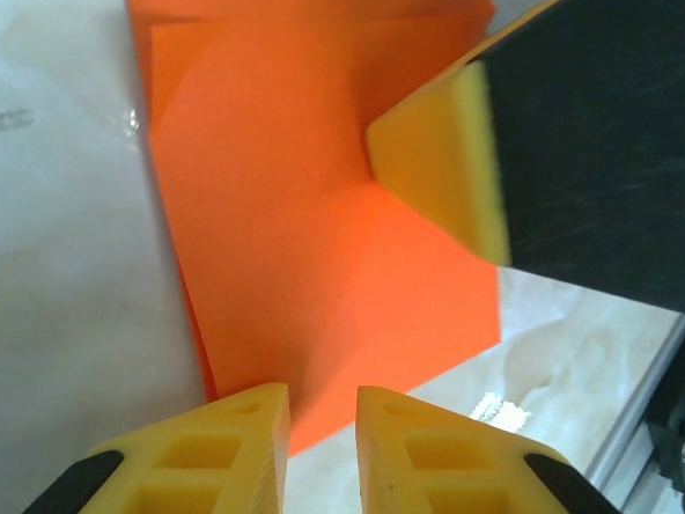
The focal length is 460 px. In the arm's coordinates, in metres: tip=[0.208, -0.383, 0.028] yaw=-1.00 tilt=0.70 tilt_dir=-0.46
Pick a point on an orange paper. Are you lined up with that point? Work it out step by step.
Orange paper: pixel (325, 291)
Where the gripper would land if lowered straight down: (294, 386)
Error right in the image ≈ 0.008 m
Error up in the image ≈ 0.022 m
Image right, in the arm's axes = (cos(yaw), sin(yaw)) = (cos(-1.00), sin(-1.00)) = (0.540, -0.841)
Image up, in the arm's axes = (-sin(yaw), cos(yaw)) = (0.841, 0.540)
Move = error right × image right + error up × image up = 0.008 × (0.540, -0.841) + 0.022 × (0.841, 0.540) = (0.023, 0.005) m
Target = tip + move = (0.208, -0.383) + (0.023, 0.005) = (0.231, -0.378) m
Length of the move = √(0.023² + 0.005²) = 0.024 m
Lined up (within 0.02 m)? 0.024 ≥ 0.02, so no
